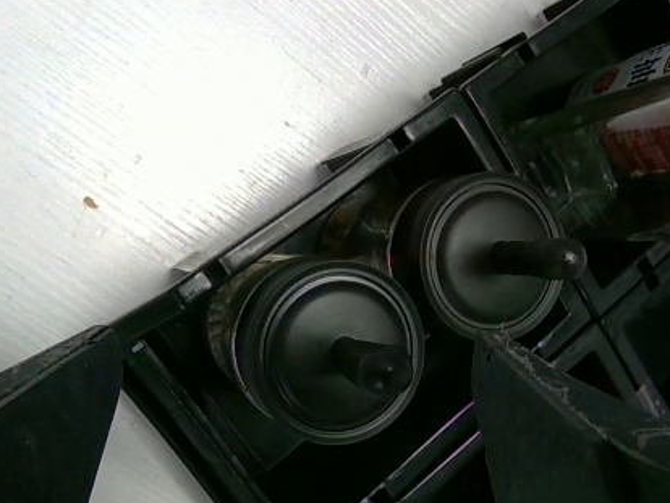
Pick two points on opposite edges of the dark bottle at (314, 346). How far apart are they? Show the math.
Physical size ~ 6.1 cm
Edges: (255, 405), (385, 276)
Apparent size = sqrt((385 - 255)**2 + (405 - 276)**2) = 183 px
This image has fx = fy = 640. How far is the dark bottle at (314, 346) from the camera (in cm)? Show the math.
Depth = focal length * physical size / apparent size = 640 * 6.1 / 183 = 21.3 cm
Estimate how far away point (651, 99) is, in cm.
27.2
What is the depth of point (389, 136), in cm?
25.4
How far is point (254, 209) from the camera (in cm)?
31.1
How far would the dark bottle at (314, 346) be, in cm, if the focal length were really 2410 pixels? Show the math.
Depth = focal length * physical size / apparent size = 2410 * 6.1 / 183 = 80.3 cm
